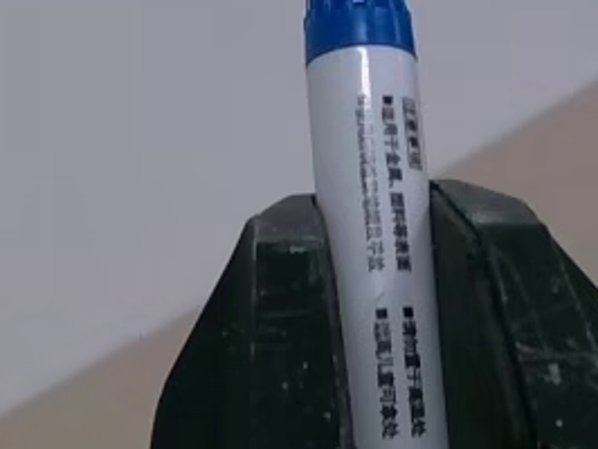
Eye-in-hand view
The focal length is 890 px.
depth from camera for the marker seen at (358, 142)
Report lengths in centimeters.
9.5 cm.
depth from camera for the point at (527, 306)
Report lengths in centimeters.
7.1 cm.
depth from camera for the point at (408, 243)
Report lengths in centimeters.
9.3 cm.
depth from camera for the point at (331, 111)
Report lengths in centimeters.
9.7 cm.
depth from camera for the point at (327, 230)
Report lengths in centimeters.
9.4 cm.
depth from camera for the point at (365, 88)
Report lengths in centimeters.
9.6 cm.
